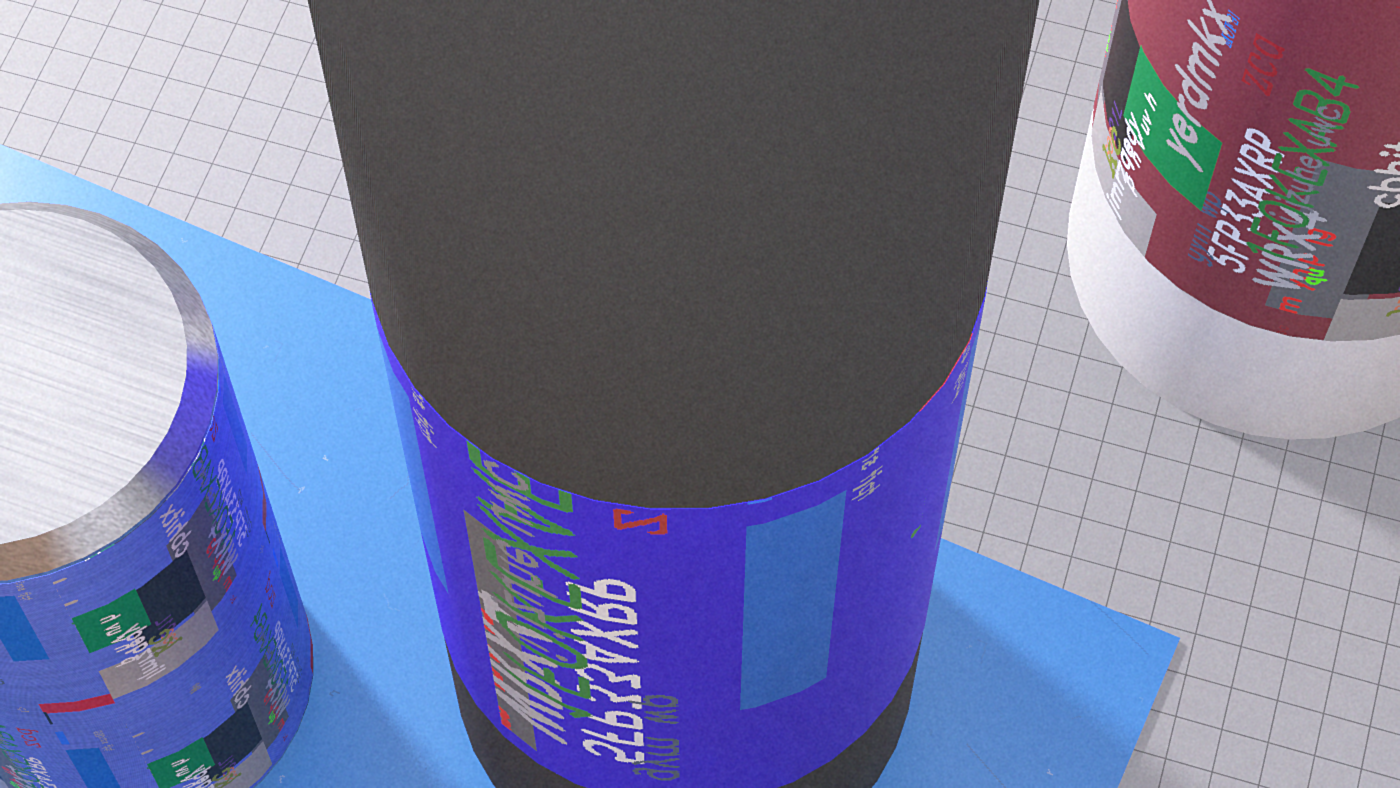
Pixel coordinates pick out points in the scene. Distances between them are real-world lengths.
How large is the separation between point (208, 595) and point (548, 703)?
57 millimetres

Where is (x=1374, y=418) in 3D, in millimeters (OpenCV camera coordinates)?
(135, 5, 531)

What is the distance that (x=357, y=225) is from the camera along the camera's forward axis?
1.139 feet

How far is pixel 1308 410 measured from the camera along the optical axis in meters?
0.523

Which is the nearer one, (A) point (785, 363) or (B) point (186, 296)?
(A) point (785, 363)

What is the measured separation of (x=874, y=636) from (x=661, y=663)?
4.0 cm

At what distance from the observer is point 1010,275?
0.552 meters

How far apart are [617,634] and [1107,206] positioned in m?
0.169

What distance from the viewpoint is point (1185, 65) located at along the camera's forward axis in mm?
456

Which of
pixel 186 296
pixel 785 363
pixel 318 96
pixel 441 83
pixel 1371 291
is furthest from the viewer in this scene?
pixel 318 96

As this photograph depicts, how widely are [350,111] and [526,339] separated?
35mm

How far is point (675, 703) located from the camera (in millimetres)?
413

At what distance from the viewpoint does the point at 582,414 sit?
0.332m

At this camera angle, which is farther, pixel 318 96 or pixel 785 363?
pixel 318 96

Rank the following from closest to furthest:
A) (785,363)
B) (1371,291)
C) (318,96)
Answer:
1. (785,363)
2. (1371,291)
3. (318,96)

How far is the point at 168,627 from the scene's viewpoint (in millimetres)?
423

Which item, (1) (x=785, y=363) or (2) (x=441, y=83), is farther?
(1) (x=785, y=363)

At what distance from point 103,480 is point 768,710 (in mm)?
110

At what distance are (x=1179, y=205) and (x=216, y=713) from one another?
195mm

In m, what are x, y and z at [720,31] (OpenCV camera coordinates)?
(0.002, -0.037, 0.274)

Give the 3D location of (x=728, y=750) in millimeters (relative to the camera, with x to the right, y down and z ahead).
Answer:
(5, 58, 433)

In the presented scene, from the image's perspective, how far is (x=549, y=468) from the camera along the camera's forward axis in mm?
349

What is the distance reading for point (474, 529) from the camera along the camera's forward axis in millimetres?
384
